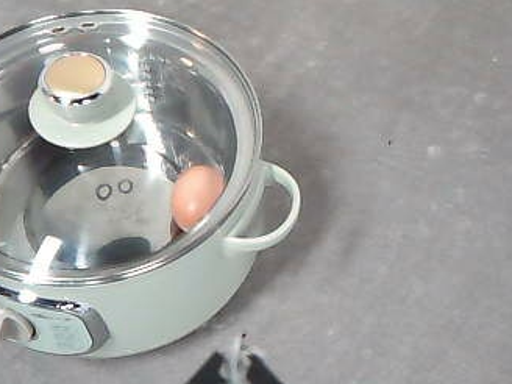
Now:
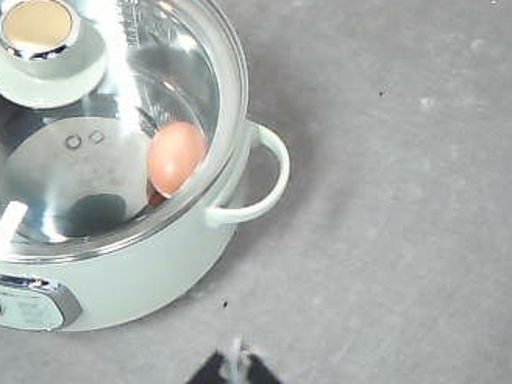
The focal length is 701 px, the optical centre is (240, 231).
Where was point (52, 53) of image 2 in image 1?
[87, 100]
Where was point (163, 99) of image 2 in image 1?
[186, 148]
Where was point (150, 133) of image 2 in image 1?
[174, 178]
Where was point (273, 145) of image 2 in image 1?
[286, 182]
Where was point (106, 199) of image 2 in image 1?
[134, 240]
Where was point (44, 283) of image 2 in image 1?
[76, 305]
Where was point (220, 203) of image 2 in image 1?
[237, 234]
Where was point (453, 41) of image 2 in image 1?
[457, 95]
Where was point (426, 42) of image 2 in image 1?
[432, 96]
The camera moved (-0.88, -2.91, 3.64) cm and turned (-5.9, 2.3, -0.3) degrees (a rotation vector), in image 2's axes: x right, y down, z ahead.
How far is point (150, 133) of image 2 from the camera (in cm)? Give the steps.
In image 1: (174, 178)
Lens distortion: small
With the camera's turn undone = (174, 178) rotated by (5.9, -2.3, 0.3) degrees = (145, 104)
Parallax in y = 104 - 133 = -29 px
Pixels from centre = 104 - 231 = -127 px
Depth = (focal length · move down - pixels from centre · move ahead) / parallax = (701 · (-2.91) - (-127) · 3.64) / (-29) = (-2039.91 - (-462.28)) / (-29) = -1577.63 / (-29) = 54.4 cm
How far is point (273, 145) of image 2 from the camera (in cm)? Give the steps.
In image 1: (286, 182)
Lens distortion: small
With the camera's turn undone = (286, 182) rotated by (5.9, -2.3, 0.3) degrees = (259, 109)
Parallax in y = 109 - 145 = -36 px
Pixels from centre = 109 - 231 = -122 px
Depth = (focal length · move down - pixels from centre · move ahead) / parallax = (701 · (-2.91) - (-122) · 3.64) / (-36) = (-2039.91 - (-444.08)) / (-36) = -1595.83 / (-36) = 44.3 cm
